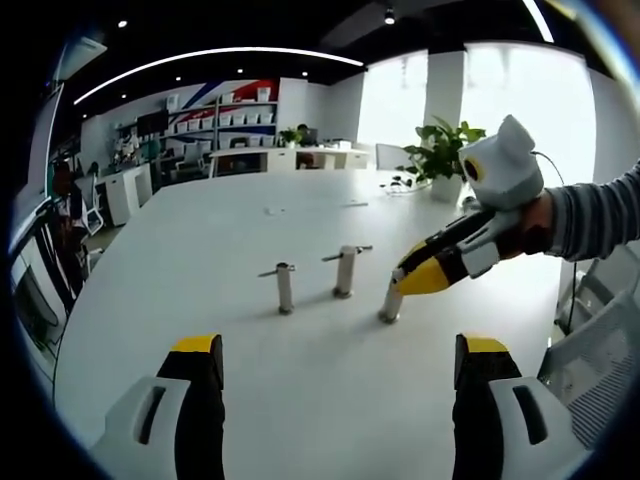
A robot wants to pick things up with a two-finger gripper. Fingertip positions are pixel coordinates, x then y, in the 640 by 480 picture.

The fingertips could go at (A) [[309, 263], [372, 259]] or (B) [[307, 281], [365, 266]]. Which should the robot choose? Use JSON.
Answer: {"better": "B", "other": "slips"}

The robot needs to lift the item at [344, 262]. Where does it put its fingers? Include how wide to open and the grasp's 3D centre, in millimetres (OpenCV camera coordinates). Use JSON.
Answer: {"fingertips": [[331, 285], [356, 265]], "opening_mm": 53, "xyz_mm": [13, 36, 248]}

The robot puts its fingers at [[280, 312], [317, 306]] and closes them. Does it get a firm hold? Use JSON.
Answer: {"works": false, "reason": "misses"}

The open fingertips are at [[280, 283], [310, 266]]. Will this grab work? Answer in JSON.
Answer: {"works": false, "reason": "finger_hits_object"}

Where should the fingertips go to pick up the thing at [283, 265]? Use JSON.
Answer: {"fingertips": [[265, 291], [303, 287]]}

